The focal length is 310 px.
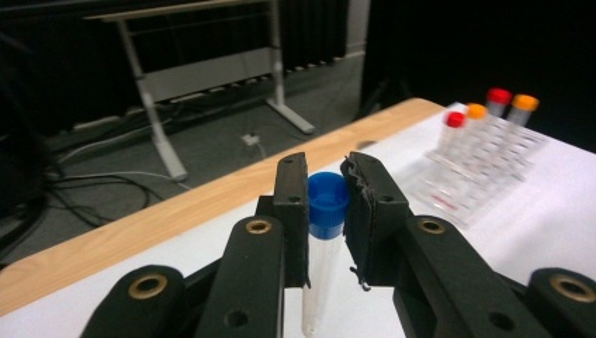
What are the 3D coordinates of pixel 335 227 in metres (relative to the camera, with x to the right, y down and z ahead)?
(0.011, 0.018, 0.093)

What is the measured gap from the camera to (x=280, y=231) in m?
0.07

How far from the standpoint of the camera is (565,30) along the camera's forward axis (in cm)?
82.8

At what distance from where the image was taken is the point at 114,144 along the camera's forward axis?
1.71 metres

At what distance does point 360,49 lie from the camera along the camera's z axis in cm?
280.4

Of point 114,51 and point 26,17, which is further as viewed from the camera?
point 114,51

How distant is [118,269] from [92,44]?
1.80 metres

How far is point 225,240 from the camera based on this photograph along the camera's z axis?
0.37 m

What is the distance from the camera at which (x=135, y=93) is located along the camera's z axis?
191.0 centimetres

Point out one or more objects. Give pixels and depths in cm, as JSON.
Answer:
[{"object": "blue-capped tube", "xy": [324, 240], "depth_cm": 9.7}]

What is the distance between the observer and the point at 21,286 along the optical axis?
347 millimetres

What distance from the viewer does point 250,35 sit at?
195.1cm

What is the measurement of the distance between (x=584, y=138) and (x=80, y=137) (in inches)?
88.30

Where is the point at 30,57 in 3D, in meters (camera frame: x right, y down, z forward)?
(-1.354, -0.567, 1.532)

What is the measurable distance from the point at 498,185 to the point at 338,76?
2095mm

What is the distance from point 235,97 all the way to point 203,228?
1836mm

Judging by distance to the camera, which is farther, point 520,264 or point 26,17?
point 26,17

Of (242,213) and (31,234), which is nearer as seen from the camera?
(242,213)
